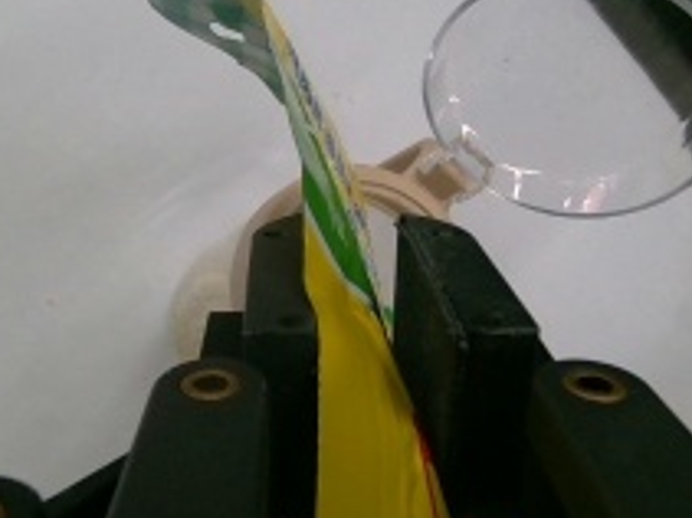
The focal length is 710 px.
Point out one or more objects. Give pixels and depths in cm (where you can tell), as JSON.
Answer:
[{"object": "beige tape roll", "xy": [405, 175], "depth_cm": 24.0}, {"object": "clear glass bowl", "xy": [582, 77]}]

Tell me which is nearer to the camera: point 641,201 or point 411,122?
point 641,201

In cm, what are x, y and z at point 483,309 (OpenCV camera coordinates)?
(1.6, 0.6, 8.4)

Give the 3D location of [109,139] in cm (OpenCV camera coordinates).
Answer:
(-9.6, -4.9, 28.3)

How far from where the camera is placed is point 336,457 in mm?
80

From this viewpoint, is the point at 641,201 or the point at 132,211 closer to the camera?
the point at 641,201

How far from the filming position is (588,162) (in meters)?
0.218

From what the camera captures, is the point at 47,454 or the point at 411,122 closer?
the point at 47,454

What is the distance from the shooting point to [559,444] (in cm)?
7.1

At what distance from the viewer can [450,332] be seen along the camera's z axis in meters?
0.081

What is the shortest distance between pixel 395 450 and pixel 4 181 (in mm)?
229

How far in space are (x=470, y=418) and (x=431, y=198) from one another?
0.159 metres

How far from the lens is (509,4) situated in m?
0.193

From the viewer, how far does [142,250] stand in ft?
0.917

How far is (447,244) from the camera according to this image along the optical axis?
0.102 meters

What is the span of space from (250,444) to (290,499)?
21 millimetres

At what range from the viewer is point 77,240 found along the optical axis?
10.56 inches

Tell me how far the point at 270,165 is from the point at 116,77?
7.5 cm
